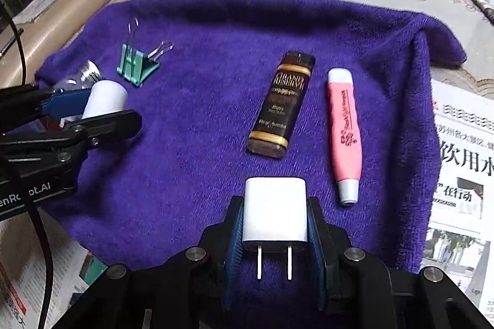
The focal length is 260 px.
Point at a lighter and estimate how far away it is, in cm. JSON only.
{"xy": [281, 103], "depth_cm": 15.7}
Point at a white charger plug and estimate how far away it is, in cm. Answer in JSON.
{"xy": [275, 216], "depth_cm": 10.2}
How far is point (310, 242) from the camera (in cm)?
9.5
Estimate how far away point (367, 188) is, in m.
0.13
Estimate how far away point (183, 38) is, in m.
0.22
